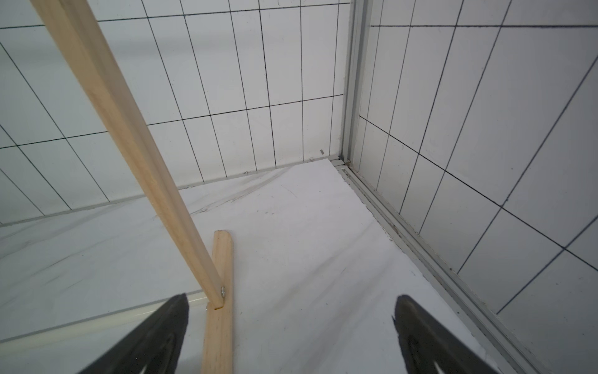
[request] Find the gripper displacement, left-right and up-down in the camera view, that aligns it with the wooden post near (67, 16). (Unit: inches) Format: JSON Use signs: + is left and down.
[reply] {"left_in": 4.3, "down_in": -4.4}
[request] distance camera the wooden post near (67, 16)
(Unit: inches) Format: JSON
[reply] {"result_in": 4.0}
